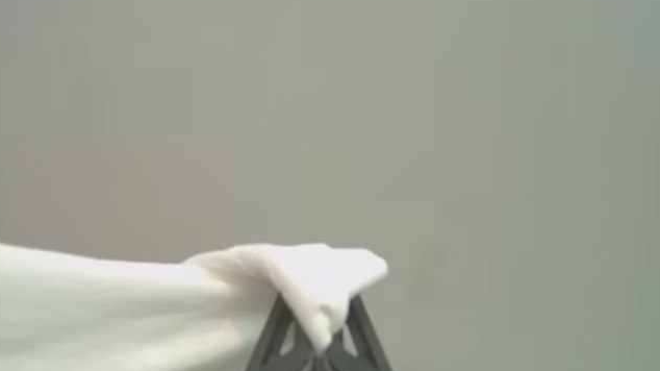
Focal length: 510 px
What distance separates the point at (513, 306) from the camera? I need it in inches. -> 14.7in
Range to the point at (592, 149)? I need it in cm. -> 34.3cm
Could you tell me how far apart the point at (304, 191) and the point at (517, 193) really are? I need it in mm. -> 141mm
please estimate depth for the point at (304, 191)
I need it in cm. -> 33.9cm
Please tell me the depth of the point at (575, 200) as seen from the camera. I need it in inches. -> 13.8in
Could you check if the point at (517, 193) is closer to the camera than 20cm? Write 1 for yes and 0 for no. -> 0
